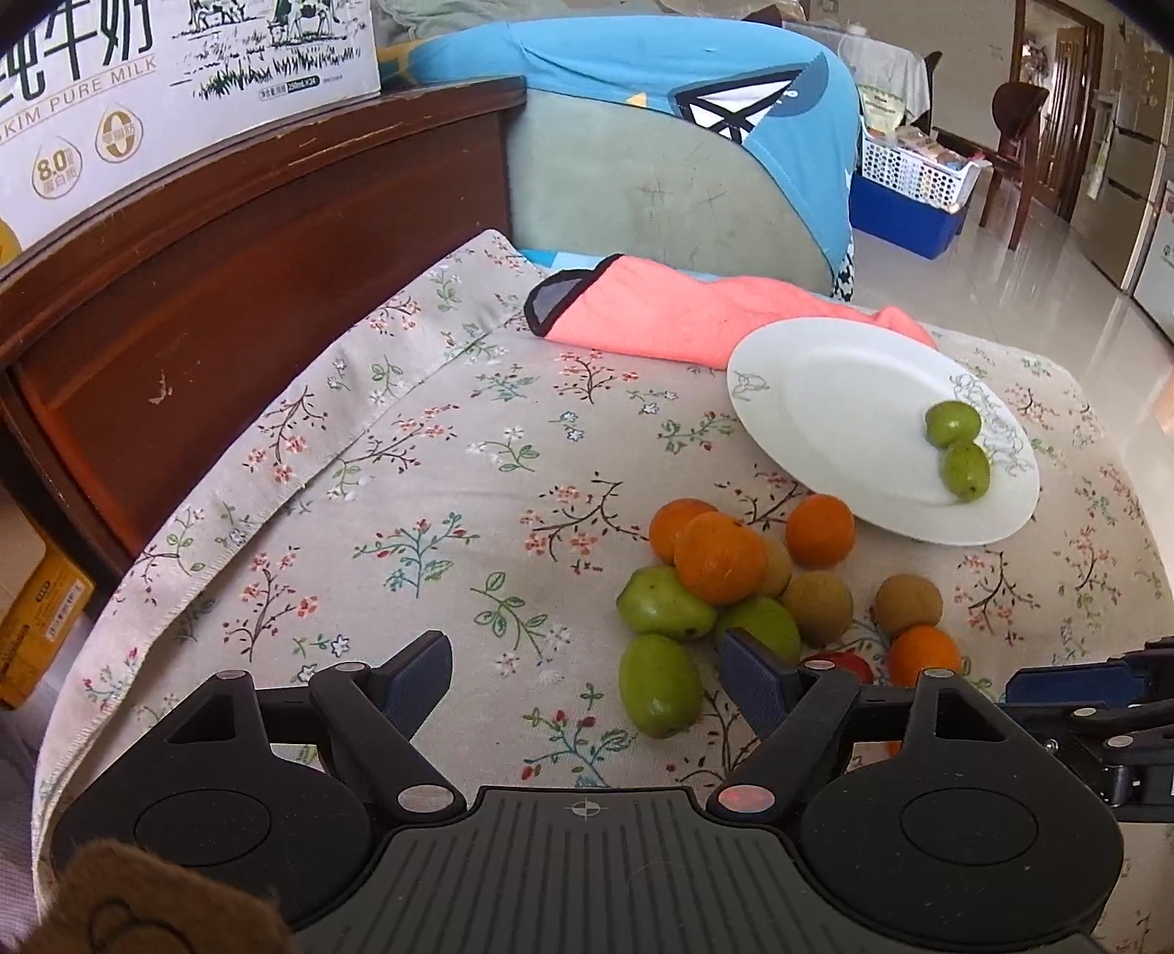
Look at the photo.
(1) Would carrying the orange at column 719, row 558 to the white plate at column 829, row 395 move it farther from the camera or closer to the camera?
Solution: Farther.
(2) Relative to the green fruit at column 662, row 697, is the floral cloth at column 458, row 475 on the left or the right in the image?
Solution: Left.
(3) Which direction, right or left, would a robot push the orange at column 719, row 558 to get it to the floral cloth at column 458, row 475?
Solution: Left.
